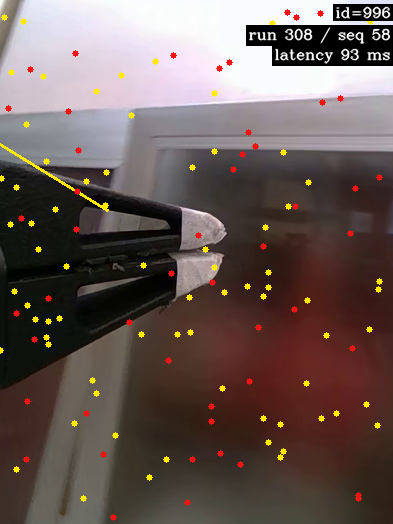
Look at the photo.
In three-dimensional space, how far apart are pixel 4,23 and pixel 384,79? 936 millimetres
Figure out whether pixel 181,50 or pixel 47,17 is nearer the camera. Pixel 181,50
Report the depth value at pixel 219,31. 670 millimetres
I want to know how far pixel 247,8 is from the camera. 651 millimetres
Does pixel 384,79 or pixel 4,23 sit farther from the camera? Pixel 4,23
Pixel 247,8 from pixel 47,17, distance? 538 millimetres
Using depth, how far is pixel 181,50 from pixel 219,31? 74 millimetres
